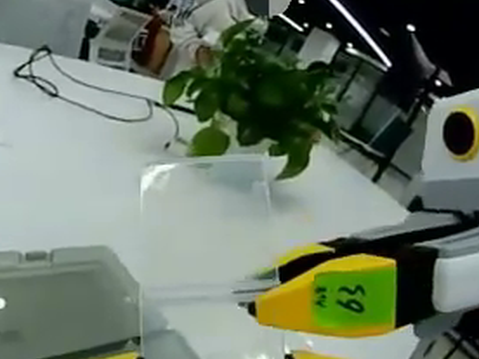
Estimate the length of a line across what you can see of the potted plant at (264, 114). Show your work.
True size: about 27.8 cm
Edges: (190, 69), (313, 144)
Size in pixels = sqrt((313 - 190)^2 + (144 - 69)^2) = 144 px
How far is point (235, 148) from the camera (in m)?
0.695
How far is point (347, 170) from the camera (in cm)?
166.1
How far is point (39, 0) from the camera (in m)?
0.933
